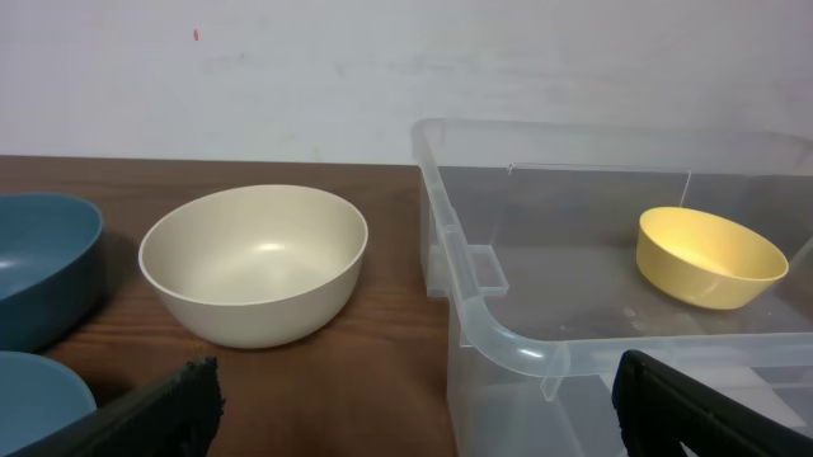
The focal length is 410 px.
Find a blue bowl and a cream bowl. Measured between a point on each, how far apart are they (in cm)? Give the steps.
Blue bowl: at (41, 283), depth ≈ 25.3 cm
Cream bowl: at (249, 255), depth ≈ 37.3 cm
Difference across the image ≈ 8.4 cm
Depth difference = 37.3 - 25.3 = 12.0 cm
Total distance = sqrt(difference across the image^2 + depth difference^2) = sqrt(8.4^2 + 12.0^2) = 14.6 cm
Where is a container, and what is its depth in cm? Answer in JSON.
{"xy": [540, 189], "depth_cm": 39.1}
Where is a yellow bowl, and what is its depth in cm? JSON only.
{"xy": [704, 278], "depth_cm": 32.9}
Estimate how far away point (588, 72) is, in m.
0.55
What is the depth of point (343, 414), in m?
0.26
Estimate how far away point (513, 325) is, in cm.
33.6
